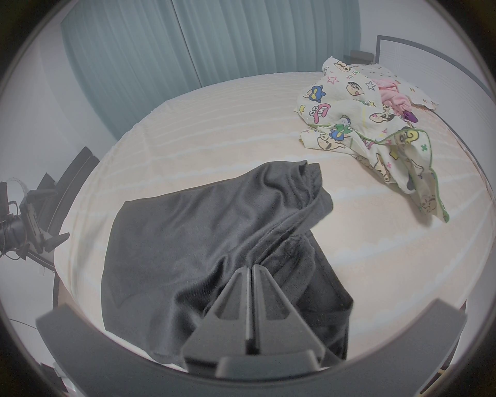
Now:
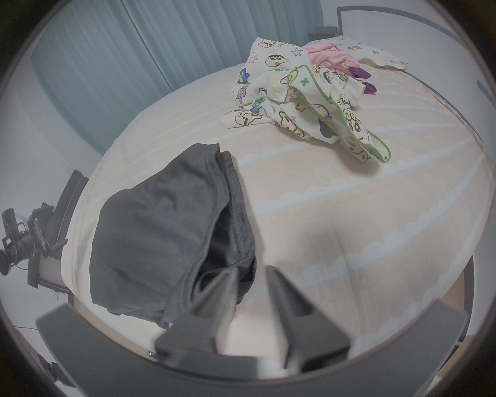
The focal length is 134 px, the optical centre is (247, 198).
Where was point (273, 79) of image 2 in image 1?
[363, 112]
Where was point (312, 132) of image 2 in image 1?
[400, 182]
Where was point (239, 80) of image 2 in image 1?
[311, 95]
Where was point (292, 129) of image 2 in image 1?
[383, 173]
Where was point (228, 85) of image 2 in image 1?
[278, 95]
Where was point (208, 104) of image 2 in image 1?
[262, 109]
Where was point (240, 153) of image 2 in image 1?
[332, 184]
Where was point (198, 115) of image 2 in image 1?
[254, 120]
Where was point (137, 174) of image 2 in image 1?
[177, 173]
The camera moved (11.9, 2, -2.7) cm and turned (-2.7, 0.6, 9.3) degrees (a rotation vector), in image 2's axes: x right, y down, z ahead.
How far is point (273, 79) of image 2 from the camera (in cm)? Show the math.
In image 1: (363, 112)
Lens distortion: too large to triangulate
Depth by eye ≈ 17.3 cm
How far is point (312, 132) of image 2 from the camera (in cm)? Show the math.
In image 1: (400, 182)
Lens distortion: too large to triangulate
Depth by eye ≈ 14.4 cm
